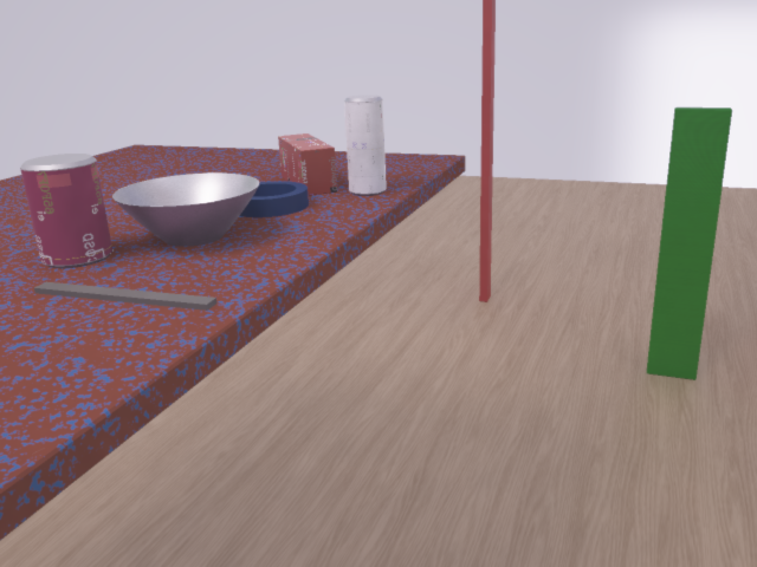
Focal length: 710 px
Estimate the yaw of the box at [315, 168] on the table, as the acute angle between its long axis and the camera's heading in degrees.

19

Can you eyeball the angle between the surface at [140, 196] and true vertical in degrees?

37

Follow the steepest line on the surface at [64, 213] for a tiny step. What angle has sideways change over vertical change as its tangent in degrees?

0

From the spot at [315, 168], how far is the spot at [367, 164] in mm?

79

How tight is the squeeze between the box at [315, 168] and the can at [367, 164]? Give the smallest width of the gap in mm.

19

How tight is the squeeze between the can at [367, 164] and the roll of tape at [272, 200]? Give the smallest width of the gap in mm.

67

